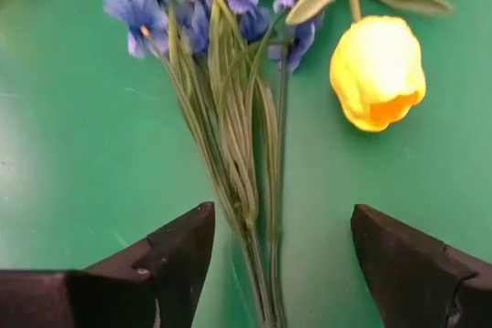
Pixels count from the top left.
Q: Move the jaws to point at the yellow tulip bud: how far each way?
[A] 3.7 centimetres to the right, then 5.2 centimetres down
[B] 3.7 centimetres to the left, then 5.2 centimetres down
[C] 3.7 centimetres to the left, then 5.2 centimetres up
[D] 3.7 centimetres to the right, then 5.2 centimetres up
A: [D] 3.7 centimetres to the right, then 5.2 centimetres up
Q: How far ahead of the fingertips, along the approach axis, is the yellow tulip bud?
A: 2.1 centimetres.
